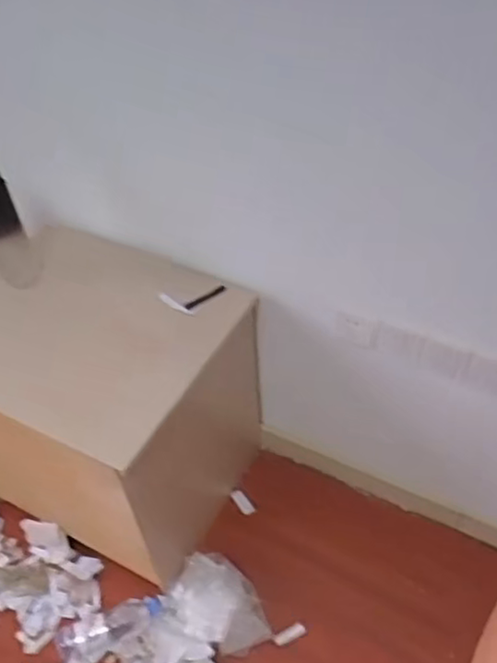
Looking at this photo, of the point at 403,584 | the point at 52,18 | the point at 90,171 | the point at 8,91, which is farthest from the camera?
the point at 403,584

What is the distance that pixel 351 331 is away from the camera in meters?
1.253

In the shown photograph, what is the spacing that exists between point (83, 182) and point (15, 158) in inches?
5.68

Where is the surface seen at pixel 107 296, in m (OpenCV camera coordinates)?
(-0.279, -0.068, 1.289)

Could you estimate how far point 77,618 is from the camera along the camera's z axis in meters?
1.407

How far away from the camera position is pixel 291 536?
1.530 metres

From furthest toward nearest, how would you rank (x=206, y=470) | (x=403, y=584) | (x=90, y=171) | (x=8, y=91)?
(x=206, y=470) > (x=403, y=584) > (x=90, y=171) > (x=8, y=91)

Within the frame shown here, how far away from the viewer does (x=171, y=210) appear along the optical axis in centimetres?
129.4

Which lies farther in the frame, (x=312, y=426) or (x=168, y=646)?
(x=312, y=426)

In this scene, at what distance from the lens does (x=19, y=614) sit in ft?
4.685

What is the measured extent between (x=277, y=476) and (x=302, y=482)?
67mm

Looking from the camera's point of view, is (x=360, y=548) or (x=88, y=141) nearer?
(x=88, y=141)

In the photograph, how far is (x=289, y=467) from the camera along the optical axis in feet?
5.406

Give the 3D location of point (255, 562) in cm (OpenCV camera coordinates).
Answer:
(1.7, 52.6, 147.3)

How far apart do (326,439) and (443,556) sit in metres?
0.370

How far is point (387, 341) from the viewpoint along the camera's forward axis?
48.19 inches

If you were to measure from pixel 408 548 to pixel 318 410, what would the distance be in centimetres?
39.0

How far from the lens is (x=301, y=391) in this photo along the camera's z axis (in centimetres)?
146.5

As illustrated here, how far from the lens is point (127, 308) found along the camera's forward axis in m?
1.268

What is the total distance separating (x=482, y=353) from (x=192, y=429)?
2.472 feet

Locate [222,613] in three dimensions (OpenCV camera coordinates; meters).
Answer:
(-0.055, 0.598, 1.370)

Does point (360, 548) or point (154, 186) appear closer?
point (154, 186)

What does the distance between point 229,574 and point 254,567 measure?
0.073m
